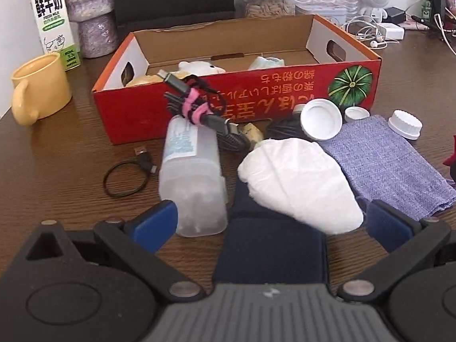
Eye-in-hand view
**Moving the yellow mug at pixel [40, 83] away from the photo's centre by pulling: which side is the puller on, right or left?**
left

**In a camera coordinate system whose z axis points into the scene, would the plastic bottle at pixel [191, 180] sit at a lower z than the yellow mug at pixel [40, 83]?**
yes

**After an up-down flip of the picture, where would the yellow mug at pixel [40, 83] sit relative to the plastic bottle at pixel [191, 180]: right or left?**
left

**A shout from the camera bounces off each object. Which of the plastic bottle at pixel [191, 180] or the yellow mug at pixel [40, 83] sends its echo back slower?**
the yellow mug

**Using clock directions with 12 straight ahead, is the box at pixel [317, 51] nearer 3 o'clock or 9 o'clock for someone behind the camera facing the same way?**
3 o'clock

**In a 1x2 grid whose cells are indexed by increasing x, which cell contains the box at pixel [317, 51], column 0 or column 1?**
column 1

